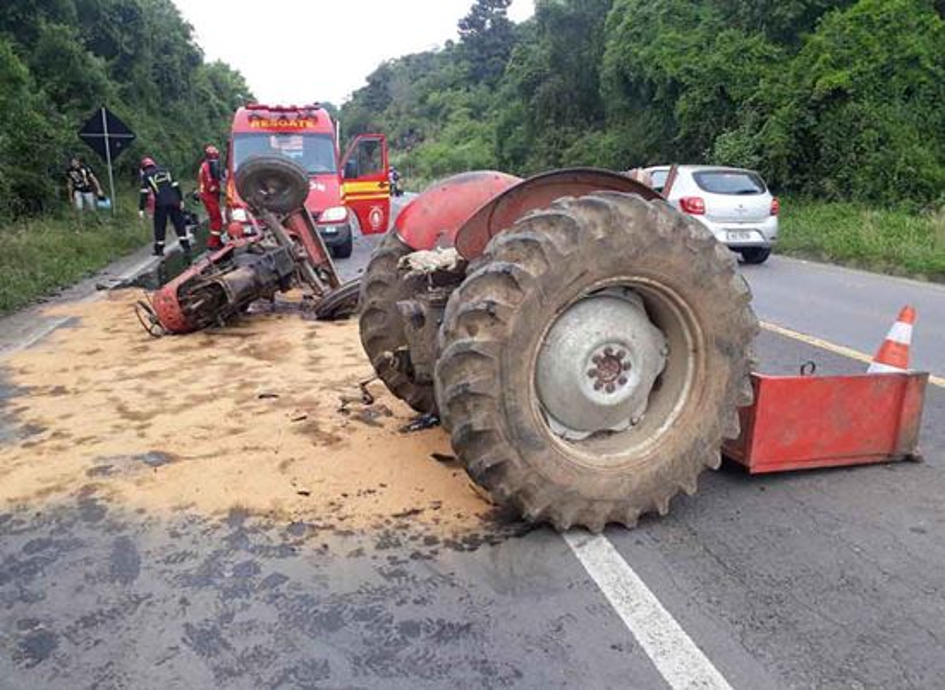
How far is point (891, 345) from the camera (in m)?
4.461
